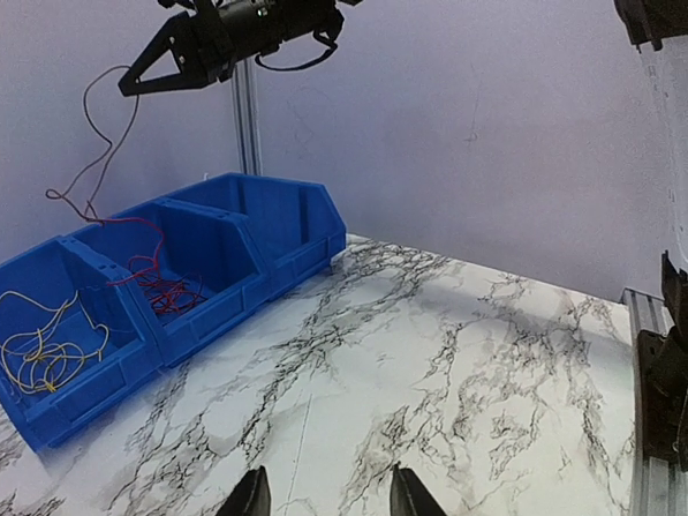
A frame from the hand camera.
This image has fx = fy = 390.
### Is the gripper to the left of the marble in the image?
Yes

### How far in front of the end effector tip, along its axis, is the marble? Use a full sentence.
In the pointing direction, the distance still to close between the jaws and the marble is 216 mm.

